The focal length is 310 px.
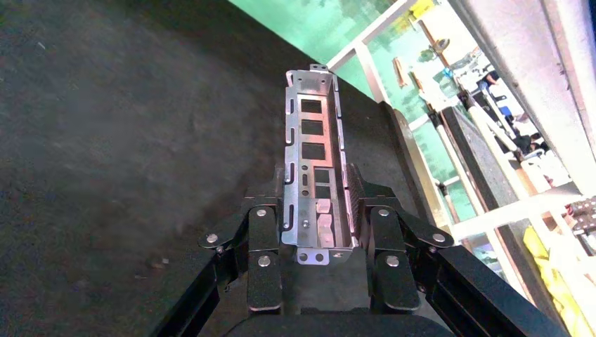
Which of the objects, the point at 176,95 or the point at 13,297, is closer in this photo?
the point at 13,297

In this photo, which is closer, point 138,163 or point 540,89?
point 138,163

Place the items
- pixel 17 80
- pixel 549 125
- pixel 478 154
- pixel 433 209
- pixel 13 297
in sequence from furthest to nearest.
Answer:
pixel 478 154 > pixel 433 209 > pixel 549 125 > pixel 17 80 > pixel 13 297

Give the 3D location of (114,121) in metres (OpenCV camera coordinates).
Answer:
(-0.111, -0.031, 0.183)

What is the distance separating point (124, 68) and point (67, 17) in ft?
0.136

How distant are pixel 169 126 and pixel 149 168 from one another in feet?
0.119

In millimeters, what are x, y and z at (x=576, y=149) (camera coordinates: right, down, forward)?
(317, -26, 346)

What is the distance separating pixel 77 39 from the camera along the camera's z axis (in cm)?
18.9

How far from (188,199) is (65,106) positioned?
0.276 feet

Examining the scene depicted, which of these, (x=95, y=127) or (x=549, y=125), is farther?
(x=549, y=125)

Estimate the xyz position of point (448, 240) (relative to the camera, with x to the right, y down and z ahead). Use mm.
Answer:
(52, 24, 106)

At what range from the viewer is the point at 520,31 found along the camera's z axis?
18.6 centimetres

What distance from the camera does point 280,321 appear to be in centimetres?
7.2

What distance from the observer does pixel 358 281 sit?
0.266 m

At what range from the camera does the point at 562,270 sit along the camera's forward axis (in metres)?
0.752

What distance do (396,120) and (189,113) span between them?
35.9 centimetres

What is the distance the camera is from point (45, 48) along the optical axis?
173 mm

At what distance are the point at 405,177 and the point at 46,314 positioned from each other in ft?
1.290

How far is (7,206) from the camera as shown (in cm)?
13.5

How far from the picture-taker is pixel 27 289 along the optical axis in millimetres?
129

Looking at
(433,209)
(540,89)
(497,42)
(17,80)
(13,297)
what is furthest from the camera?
(433,209)

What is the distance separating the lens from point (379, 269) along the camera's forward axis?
0.093 m

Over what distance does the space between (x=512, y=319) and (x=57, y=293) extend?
17.2 cm
